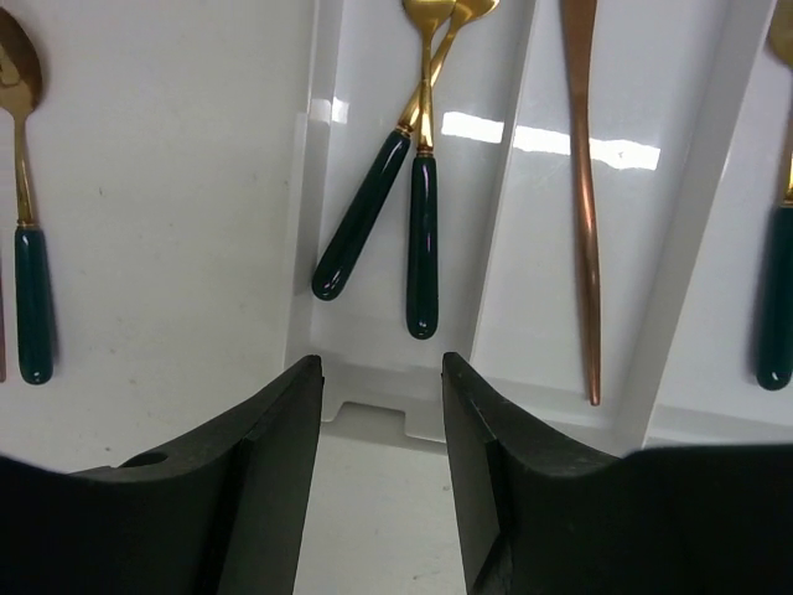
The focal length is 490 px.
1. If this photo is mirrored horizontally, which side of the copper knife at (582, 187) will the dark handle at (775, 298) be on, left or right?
left
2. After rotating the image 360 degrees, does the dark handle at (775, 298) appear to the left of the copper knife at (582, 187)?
no
